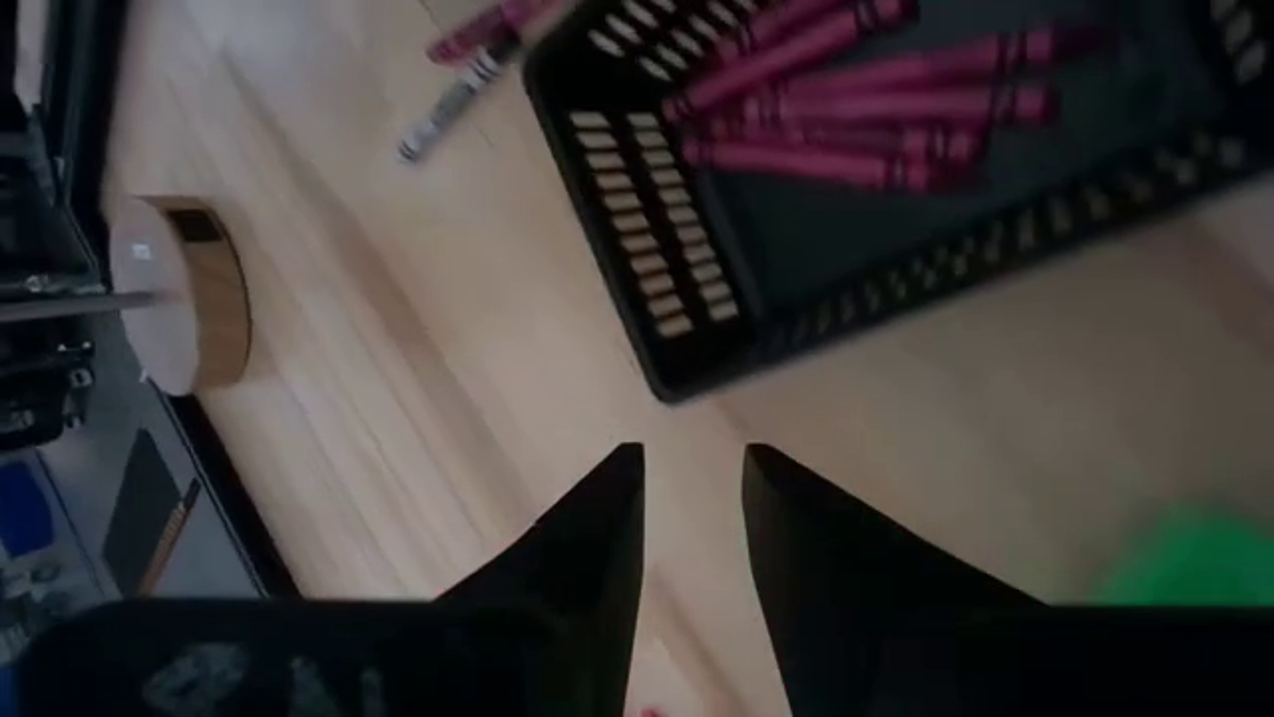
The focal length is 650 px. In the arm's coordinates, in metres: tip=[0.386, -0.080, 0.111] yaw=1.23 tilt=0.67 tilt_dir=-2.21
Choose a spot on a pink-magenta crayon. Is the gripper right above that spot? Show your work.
Pink-magenta crayon: at (868, 170)
Where the gripper would land: (897, 376)
Error right in the picture: about -0.009 m
Error up in the picture: about 0.061 m
Picture right, in the arm's axes = (cos(yaw), sin(yaw)) = (cos(1.23), sin(1.23)) = (0.334, 0.942)
Picture up, in the arm's axes = (-sin(yaw), cos(yaw)) = (-0.942, 0.334)
Move = error right * picture right + error up * picture up = -0.009 * (0.334, 0.942) + 0.061 * (-0.942, 0.334) = (-0.060, 0.012) m
Goal = tip + move = (0.386, -0.080) + (-0.060, 0.012) = (0.326, -0.068) m
Distance to move = sqrt((-0.060)^2 + 0.012^2) = 0.061 m
Lined up (within 0.02 m)? 0.061 >= 0.02, so no
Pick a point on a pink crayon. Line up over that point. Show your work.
Pink crayon: at (976, 108)
Where the gripper would land: (897, 376)
Error right in the picture: about 0.019 m
Error up in the picture: about 0.075 m
Picture right, in the arm's axes = (cos(yaw), sin(yaw)) = (cos(1.23), sin(1.23)) = (0.334, 0.942)
Picture up, in the arm's axes = (-sin(yaw), cos(yaw)) = (-0.942, 0.334)
Move = error right * picture right + error up * picture up = 0.019 * (0.334, 0.942) + 0.075 * (-0.942, 0.334) = (-0.064, 0.043) m
Goal = tip + move = (0.386, -0.080) + (-0.064, 0.043) = (0.322, -0.037) m
Distance to move = sqrt((-0.064)^2 + 0.043^2) = 0.077 m
Already lined up (within 0.02 m)? 0.077 >= 0.02, so no
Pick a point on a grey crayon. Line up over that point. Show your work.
Grey crayon: at (484, 68)
Where the gripper would land: (897, 376)
Error right in the picture: about -0.168 m
Error up in the picture: about 0.114 m
Picture right, in the arm's axes = (cos(yaw), sin(yaw)) = (cos(1.23), sin(1.23)) = (0.334, 0.942)
Picture up, in the arm's axes = (-sin(yaw), cos(yaw)) = (-0.942, 0.334)
Move = error right * picture right + error up * picture up = -0.168 * (0.334, 0.942) + 0.114 * (-0.942, 0.334) = (-0.164, -0.120) m
Goal = tip + move = (0.386, -0.080) + (-0.164, -0.120) = (0.222, -0.200) m
Distance to move = sqrt((-0.164)^2 + (-0.120)^2) = 0.203 m
Already lined up (within 0.02 m)? 0.203 >= 0.02, so no
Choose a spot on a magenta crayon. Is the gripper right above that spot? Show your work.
Magenta crayon: at (992, 58)
Where the gripper would land: (897, 376)
Error right in the picture: about 0.021 m
Error up in the picture: about 0.086 m
Picture right, in the arm's axes = (cos(yaw), sin(yaw)) = (cos(1.23), sin(1.23)) = (0.334, 0.942)
Picture up, in the arm's axes = (-sin(yaw), cos(yaw)) = (-0.942, 0.334)
Move = error right * picture right + error up * picture up = 0.021 * (0.334, 0.942) + 0.086 * (-0.942, 0.334) = (-0.074, 0.049) m
Goal = tip + move = (0.386, -0.080) + (-0.074, 0.049) = (0.312, -0.031) m
Distance to move = sqrt((-0.074)^2 + 0.049^2) = 0.089 m
Lined up (within 0.02 m)? 0.089 >= 0.02, so no
